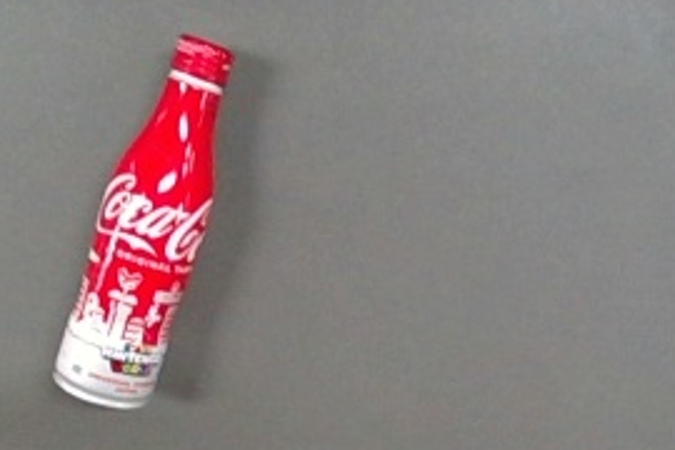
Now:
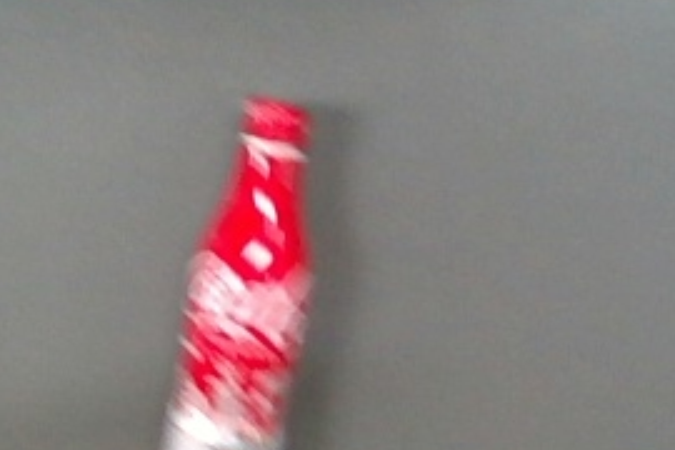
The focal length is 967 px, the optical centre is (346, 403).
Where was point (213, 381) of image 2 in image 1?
[109, 288]
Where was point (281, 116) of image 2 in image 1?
[207, 53]
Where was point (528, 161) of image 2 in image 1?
[424, 133]
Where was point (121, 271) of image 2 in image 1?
[34, 178]
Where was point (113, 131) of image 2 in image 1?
[45, 43]
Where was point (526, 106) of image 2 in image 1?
[428, 83]
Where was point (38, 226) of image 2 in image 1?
out of view
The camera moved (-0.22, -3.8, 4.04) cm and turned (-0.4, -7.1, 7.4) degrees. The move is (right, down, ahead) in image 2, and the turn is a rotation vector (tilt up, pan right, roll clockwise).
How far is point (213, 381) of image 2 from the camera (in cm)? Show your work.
Match in image 1: (109, 288)
Lens distortion: small
Corrected for the turn = (109, 288) rotated by (0.4, 7.1, -7.4) degrees = (220, 307)
Parallax in y = 307 - 381 = -74 px
Pixels from centre = 307 - 403 = -96 px
Depth = (focal length * move down - pixels from centre * move ahead) / parallax = (967 * (-3.8) - (-96) * 4.04) / (-74) = (-3674.6 - (-387.84)) / (-74) = -3286.76 / (-74) = 44.4 cm
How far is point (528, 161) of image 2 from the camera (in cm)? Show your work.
Match in image 1: (424, 133)
Lens distortion: small
Corrected for the turn = (424, 133) rotated by (0.4, 7.1, -7.4) degrees = (510, 106)
Parallax in y = 106 - 161 = -55 px
Pixels from centre = 106 - 403 = -297 px
Depth = (focal length * move down - pixels from centre * move ahead) / parallax = (967 * (-3.8) - (-297) * 4.04) / (-55) = (-3674.6 - (-1199.88)) / (-55) = -2474.72 / (-55) = 45.0 cm
